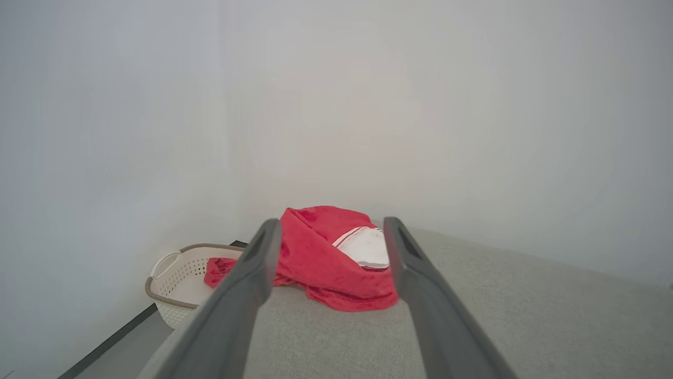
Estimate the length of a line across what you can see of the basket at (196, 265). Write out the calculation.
Actual size: about 25.3 cm
Opposite edges: (156, 304), (219, 244)
Size in the image = sqrt((219 - 156)^2 + (304 - 244)^2) = 87 px
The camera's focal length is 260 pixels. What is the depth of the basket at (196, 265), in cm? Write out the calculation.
Distance = focal length * actual size / size in the image = 260 * 25.3 / 87 = 75.6 cm
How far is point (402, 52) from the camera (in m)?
0.597
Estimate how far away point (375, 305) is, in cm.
34.7
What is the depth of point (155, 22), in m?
0.598
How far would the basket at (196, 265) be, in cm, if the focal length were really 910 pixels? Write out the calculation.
Distance = focal length * actual size / size in the image = 910 * 25.3 / 87 = 264.6 cm
